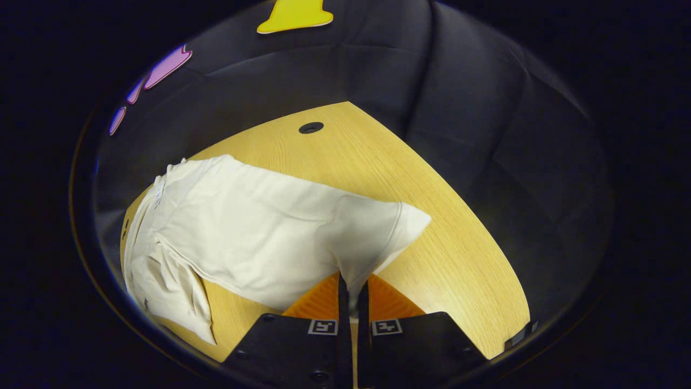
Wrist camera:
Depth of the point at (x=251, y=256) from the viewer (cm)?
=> ~16.3cm
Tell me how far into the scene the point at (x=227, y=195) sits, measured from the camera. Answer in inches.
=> ~8.9in
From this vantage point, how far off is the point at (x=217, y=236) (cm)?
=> ~17.7cm
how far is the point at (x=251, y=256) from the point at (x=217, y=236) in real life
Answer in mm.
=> ~68mm
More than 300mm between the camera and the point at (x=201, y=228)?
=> no
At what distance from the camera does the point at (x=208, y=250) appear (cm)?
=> ~16.1cm
